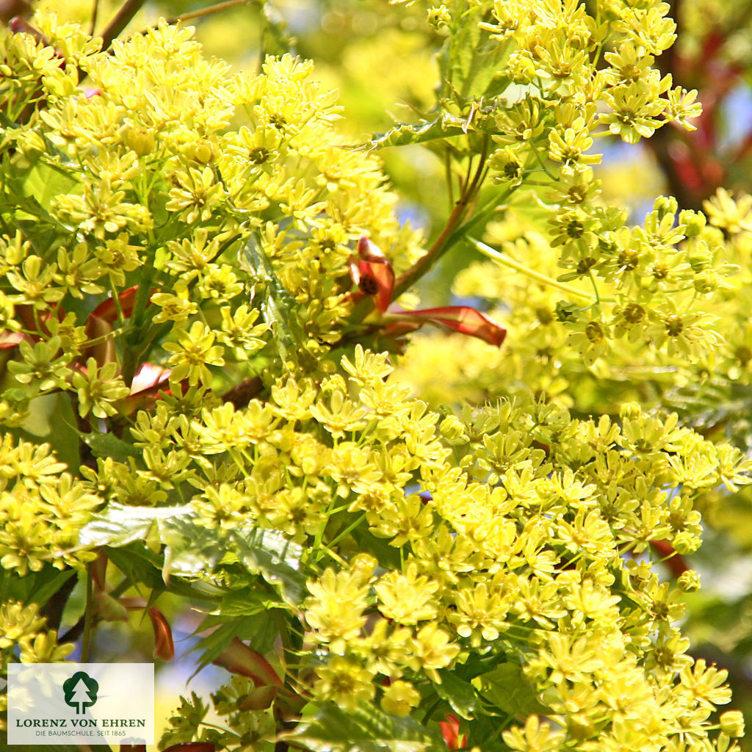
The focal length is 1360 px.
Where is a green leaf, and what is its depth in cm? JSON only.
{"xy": [274, 302], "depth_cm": 22.1}
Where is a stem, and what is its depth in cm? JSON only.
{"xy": [444, 233], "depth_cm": 25.2}
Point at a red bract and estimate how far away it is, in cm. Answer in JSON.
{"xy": [460, 322], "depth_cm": 25.6}
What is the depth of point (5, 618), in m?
0.203
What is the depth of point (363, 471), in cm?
20.1
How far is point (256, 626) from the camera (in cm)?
21.6
